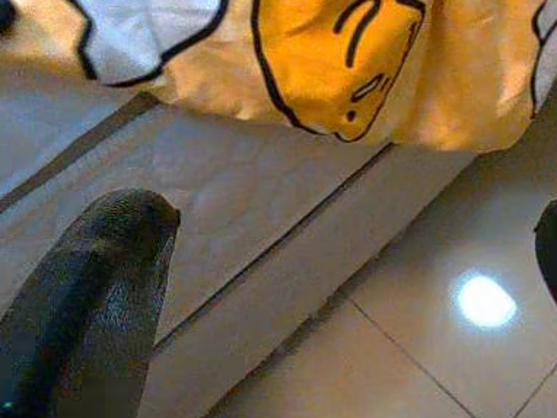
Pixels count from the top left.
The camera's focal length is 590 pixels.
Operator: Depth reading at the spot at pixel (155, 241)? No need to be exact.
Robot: 9 centimeters
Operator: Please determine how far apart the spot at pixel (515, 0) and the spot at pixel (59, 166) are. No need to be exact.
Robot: 33 centimeters
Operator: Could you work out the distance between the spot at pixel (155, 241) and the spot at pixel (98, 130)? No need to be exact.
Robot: 25 centimeters
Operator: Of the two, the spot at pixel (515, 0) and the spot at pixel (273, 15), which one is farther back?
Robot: the spot at pixel (515, 0)
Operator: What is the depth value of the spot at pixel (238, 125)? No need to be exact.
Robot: 39 centimeters
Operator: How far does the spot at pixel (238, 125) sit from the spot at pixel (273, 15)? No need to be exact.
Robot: 9 centimeters
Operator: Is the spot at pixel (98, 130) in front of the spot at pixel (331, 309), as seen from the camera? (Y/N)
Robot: Y
